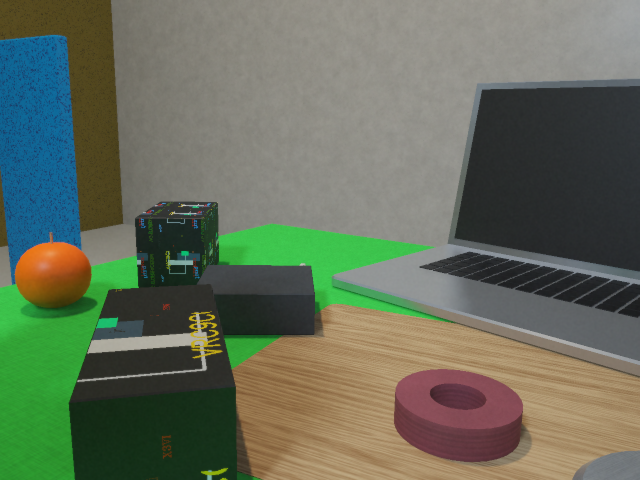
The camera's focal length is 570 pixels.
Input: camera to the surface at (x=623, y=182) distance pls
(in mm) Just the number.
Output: 624
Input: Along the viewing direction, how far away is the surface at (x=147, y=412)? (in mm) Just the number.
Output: 242
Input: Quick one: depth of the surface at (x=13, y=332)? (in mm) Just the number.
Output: 462
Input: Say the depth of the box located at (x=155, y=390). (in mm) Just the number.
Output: 243
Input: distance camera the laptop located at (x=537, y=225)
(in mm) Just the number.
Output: 685
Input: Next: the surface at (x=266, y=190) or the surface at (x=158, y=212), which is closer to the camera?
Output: surface at (x=158, y=212)
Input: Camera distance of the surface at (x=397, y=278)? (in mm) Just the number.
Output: 594
